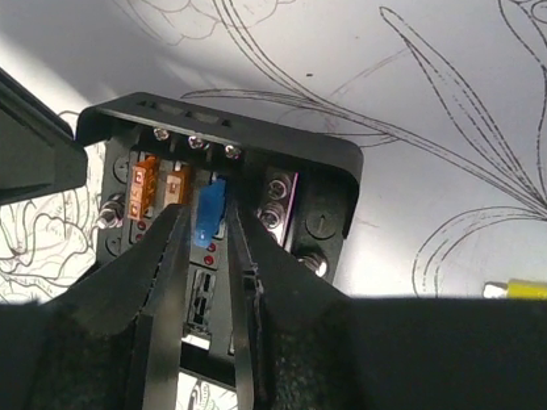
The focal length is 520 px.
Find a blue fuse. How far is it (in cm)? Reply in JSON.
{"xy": [213, 196], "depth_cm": 16.0}
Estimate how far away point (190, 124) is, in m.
0.160
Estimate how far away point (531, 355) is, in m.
0.033
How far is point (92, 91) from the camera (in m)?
0.196
